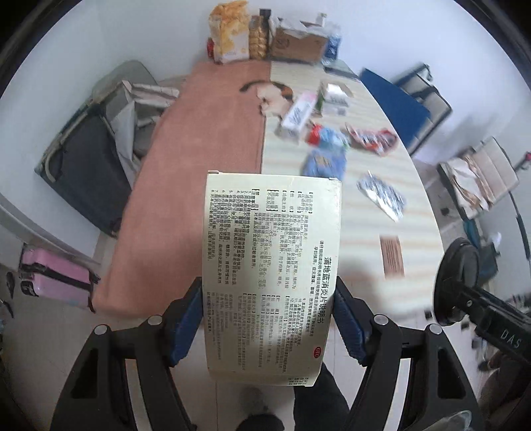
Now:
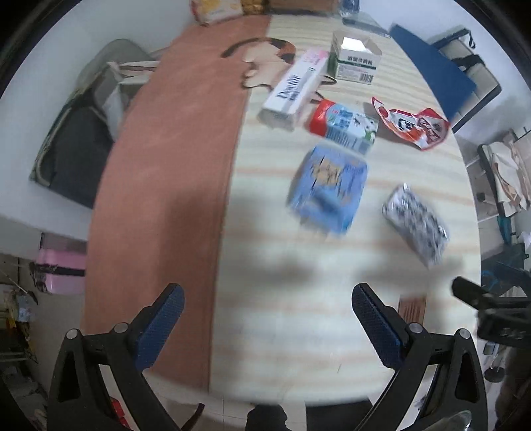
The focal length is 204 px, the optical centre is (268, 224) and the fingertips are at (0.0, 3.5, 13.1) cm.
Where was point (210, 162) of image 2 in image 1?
[245, 158]
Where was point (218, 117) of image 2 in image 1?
[246, 133]
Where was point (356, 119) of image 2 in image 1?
[337, 136]
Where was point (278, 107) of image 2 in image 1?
[291, 127]
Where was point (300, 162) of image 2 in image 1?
[304, 158]
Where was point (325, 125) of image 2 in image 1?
[318, 139]
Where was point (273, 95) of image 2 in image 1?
[286, 119]
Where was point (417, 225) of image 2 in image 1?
[382, 195]
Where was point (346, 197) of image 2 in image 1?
[336, 173]
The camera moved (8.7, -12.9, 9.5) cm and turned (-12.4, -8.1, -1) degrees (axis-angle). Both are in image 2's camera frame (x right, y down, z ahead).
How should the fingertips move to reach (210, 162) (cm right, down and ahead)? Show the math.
In image 1: (245, 158)
Lens distortion: small
Without the rotation = (245, 158) rotated by (12.4, 8.1, 1) degrees = (275, 105)
Parallax in x = 275 - 210 = 65 px
Pixels from centre = 275 - 268 = 7 px
Depth = (focal length * move right - pixels from centre * move ahead) / parallax = (204 * 8.7 - 7 * 9.5) / 65 = (1774.8 - 66.5) / 65 = 1708.3 / 65 = 26.3 cm
Right of the camera ~ -7.9 cm
Down from the camera ~ -8.5 cm
From the fingertips = (right, down, depth) - fingertips = (-7.9, -8.5, 26.3) - (0.0, 3.5, 13.1) = (-7.9, -12.0, 13.2) cm
Is that point where the fingertips would close? no
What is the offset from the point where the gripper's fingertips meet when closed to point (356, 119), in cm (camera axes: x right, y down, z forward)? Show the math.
In image 1: (337, 136)
Lens distortion: large, but it has little effect on this depth
Without the rotation = (337, 136) rotated by (12.4, 8.1, 1) degrees = (386, 70)
Parallax in y = 70 - 119 = -49 px
Pixels from centre = 70 - 224 = -154 px
Depth = (focal length * move down - pixels from centre * move ahead) / parallax = (204 * (-12.9) - (-154) * 9.5) / (-49) = (-2631.6 - (-1463)) / (-49) = -1168.6 / (-49) = 23.8 cm
Right of the camera ~ 12.3 cm
Down from the camera ~ -14.6 cm
From the fingertips = (right, down, depth) - fingertips = (12.3, -14.6, 23.8) - (0.0, 3.5, 13.1) = (12.3, -18.1, 10.7) cm
Is that point where the fingertips would close? no
